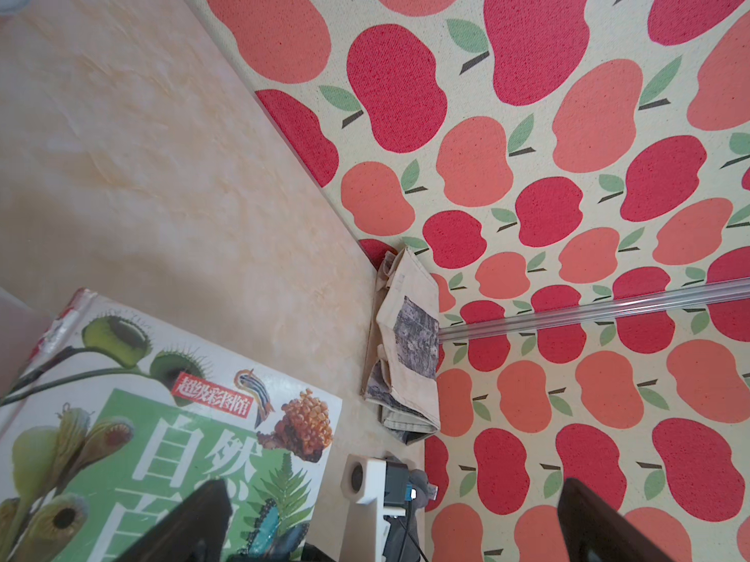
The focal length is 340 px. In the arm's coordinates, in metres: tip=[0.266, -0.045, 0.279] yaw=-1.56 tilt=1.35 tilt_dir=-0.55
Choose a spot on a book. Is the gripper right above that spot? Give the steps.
Book: pixel (137, 412)
Where the gripper would land: (66, 494)
Offset right in the picture ≈ 0.012 m
Offset up in the picture ≈ 0.034 m
Picture right, in the arm's axes = (cos(yaw), sin(yaw)) = (cos(-1.56), sin(-1.56)) = (0.011, -1.000)
Picture up, in the arm's axes = (-sin(yaw), cos(yaw)) = (1.000, 0.011)
Move = offset right × picture right + offset up × picture up = 0.012 × (0.011, -1.000) + 0.034 × (1.000, 0.011) = (0.034, -0.012) m
New position = tip + move = (0.266, -0.045) + (0.034, -0.012) = (0.300, -0.057) m
Distance to move = √(0.034² + (-0.012)²) = 0.036 m
Lined up (within 0.02 m)? 0.036 ≥ 0.02, so no
